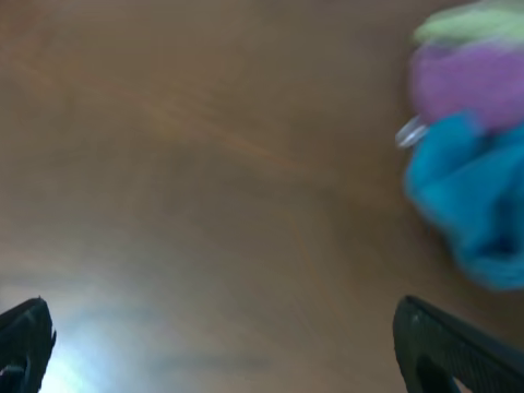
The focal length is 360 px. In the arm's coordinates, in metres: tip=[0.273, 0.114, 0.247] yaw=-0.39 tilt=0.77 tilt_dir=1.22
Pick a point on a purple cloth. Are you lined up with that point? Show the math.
Purple cloth: pixel (484, 78)
Spot straight below the gripper: (228, 322)
Gap right in the image ≈ 0.254 m
Gap up in the image ≈ 0.228 m
Image right, in the arm's axes = (cos(yaw), sin(yaw)) = (cos(-0.39), sin(-0.39)) = (0.925, -0.380)
Image up, in the arm's axes = (-sin(yaw), cos(yaw)) = (0.380, 0.925)
Move = gap right * image right + gap up * image up = 0.254 * (0.925, -0.380) + 0.228 * (0.380, 0.925) = (0.322, 0.114) m
Goal = tip + move = (0.273, 0.114) + (0.322, 0.114) = (0.595, 0.228) m
Distance to move = sqrt(0.322^2 + 0.114^2) = 0.342 m
Lined up (within 0.02 m)? 0.342 >= 0.02, so no
